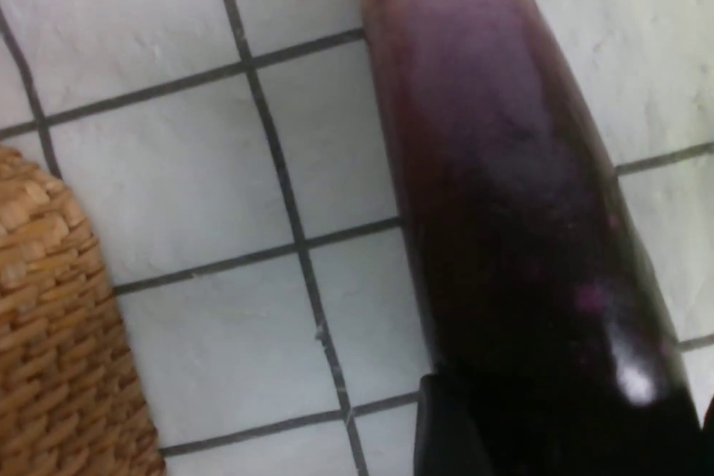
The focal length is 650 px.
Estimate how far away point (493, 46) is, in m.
0.105
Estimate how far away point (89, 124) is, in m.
0.147
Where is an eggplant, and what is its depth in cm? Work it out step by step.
Location: (549, 331)
Edges: (418, 289), (632, 226)
Apparent size = √((632 − 418)² + (289 − 226)²) = 223 px
Real size ≈ 3.6 cm
Distance = focal length × real size / apparent size = 650 × 3.6 / 223 = 10.5 cm
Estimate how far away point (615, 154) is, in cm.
13.9
